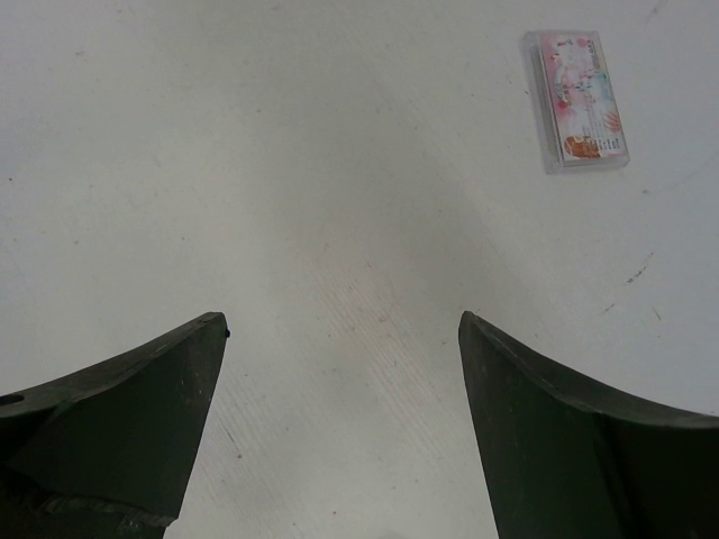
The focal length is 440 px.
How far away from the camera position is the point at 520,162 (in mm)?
341

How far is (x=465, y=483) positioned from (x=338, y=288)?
0.160 metres

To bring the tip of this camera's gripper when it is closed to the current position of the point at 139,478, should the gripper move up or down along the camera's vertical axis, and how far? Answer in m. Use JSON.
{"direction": "down", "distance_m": 0.027}

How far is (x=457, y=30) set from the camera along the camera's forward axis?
1.163 ft

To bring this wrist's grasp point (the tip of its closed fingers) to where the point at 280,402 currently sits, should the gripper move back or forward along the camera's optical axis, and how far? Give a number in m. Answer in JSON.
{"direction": "forward", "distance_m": 0.147}

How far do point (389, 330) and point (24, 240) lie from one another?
0.259 m

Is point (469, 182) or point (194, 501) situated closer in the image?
point (194, 501)

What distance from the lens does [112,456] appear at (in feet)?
0.272

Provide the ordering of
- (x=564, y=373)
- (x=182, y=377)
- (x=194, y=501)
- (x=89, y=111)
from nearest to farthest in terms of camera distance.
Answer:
(x=564, y=373) < (x=182, y=377) < (x=194, y=501) < (x=89, y=111)

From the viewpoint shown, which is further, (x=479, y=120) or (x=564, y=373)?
(x=479, y=120)

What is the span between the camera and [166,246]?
0.307m

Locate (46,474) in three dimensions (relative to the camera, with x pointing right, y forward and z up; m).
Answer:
(-0.047, 0.065, -0.030)

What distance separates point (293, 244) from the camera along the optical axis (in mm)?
315

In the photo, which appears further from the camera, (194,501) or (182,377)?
(194,501)

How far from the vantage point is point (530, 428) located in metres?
0.091

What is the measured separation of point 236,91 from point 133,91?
0.075 meters

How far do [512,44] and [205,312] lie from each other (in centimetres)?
32.1

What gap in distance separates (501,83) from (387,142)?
108 millimetres

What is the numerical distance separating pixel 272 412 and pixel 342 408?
0.154 ft

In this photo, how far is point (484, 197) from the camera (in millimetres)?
333

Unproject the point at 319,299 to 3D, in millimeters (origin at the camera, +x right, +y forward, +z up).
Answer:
(-28, 310, -16)

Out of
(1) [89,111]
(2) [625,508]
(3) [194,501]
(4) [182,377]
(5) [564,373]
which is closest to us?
(2) [625,508]

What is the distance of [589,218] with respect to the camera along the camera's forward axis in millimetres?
338

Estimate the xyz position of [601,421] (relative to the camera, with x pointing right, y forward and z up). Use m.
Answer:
(0.036, 0.065, -0.022)

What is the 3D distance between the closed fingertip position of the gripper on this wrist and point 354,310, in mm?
162

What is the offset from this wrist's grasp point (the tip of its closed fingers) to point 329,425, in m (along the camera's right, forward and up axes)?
(-0.014, 0.148, -0.084)

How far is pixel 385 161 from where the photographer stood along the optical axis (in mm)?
331
